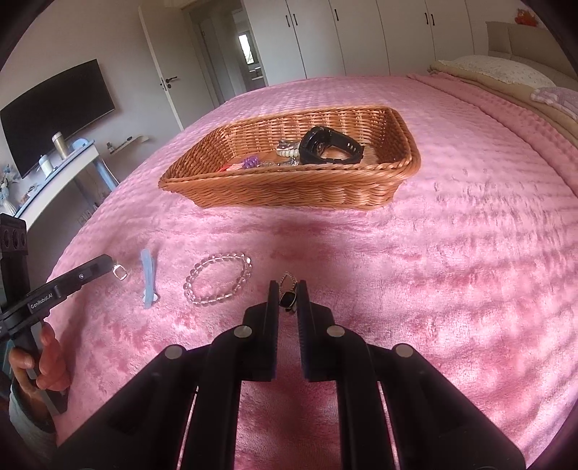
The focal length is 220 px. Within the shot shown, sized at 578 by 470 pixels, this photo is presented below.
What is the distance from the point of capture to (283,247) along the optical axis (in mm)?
197

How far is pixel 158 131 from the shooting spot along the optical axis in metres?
1.71

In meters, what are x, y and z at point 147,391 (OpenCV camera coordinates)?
(-0.043, 0.048, 0.045)

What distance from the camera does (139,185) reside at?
1.407ft

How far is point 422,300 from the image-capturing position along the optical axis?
0.13 metres

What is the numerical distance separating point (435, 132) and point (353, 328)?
0.38m

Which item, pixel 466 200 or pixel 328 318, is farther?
pixel 466 200

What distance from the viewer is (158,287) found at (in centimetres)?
19.2

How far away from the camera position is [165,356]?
60 millimetres

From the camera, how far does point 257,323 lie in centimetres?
8.5

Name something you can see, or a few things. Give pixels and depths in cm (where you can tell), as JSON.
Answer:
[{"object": "wicker basket", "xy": [289, 188], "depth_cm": 20.1}, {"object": "black watch", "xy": [330, 145], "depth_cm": 25.8}, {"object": "purple hair tie", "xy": [250, 161]}, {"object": "clear bead bracelet", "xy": [218, 280]}, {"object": "pearl bracelet", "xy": [289, 151]}, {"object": "desk", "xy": [68, 170]}]

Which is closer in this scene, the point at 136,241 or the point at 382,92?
the point at 136,241

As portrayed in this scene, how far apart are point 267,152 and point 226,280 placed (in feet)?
0.76

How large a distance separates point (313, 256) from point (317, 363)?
0.384ft

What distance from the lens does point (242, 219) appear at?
0.24 meters

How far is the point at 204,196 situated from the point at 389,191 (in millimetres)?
196

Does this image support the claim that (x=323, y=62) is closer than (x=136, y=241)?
No

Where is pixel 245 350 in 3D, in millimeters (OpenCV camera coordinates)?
(-15, 41, 71)
